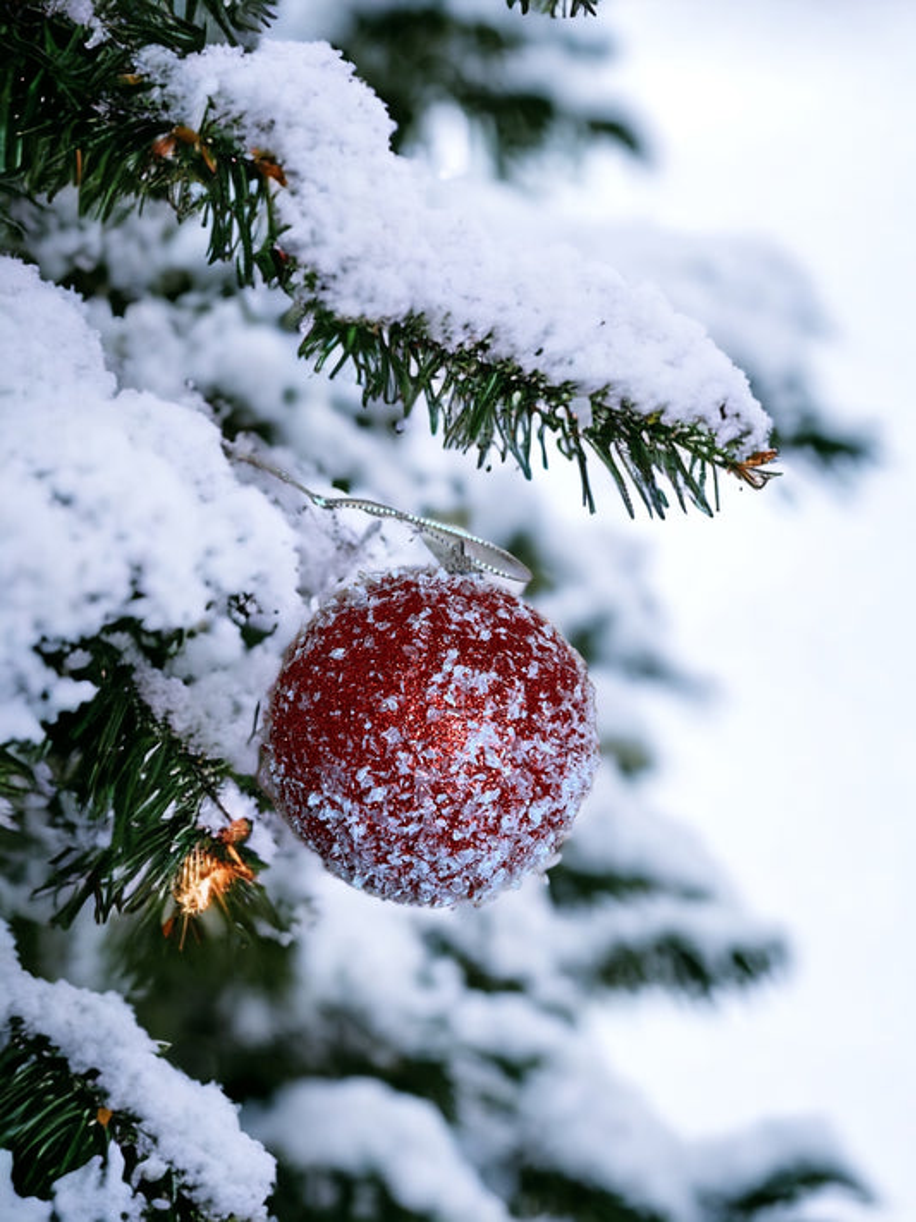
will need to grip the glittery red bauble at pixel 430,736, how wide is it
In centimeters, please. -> 7.8 cm
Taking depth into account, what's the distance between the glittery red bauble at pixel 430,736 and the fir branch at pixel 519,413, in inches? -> 3.2 in
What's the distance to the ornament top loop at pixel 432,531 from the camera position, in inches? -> 15.4 in
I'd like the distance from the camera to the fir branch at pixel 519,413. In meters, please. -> 0.371 m
